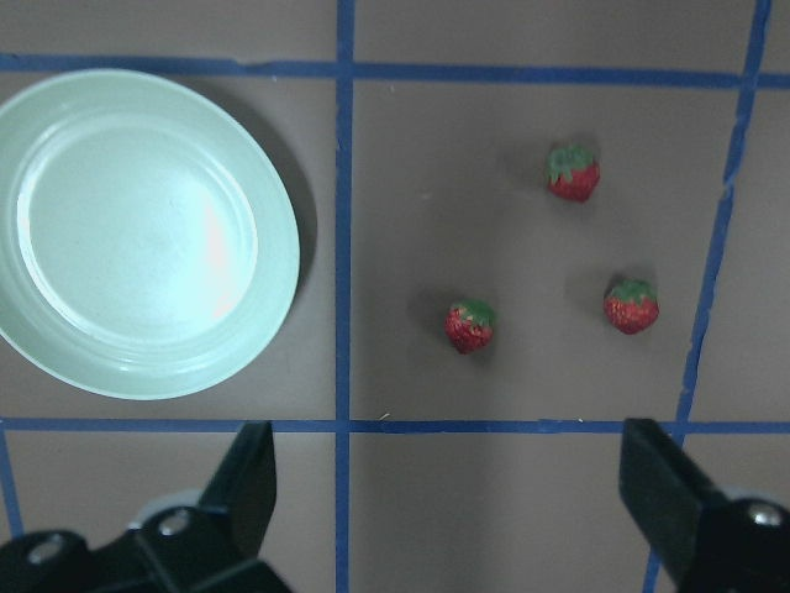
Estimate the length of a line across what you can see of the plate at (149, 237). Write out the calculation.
Real size ≈ 19.5 cm
Opposite edges: (149, 75), (149, 398)
Apparent size = 398 - 75 = 323 px
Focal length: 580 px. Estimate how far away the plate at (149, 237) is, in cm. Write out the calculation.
Depth = focal length · real size / apparent size = 580 · 19.5 / 323 = 35.0 cm
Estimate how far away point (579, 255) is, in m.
0.37
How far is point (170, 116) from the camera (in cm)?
32.8
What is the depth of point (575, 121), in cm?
34.4
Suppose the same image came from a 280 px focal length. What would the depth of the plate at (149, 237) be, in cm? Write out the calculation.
Depth = focal length · real size / apparent size = 280 · 19.5 / 323 = 16.9 cm
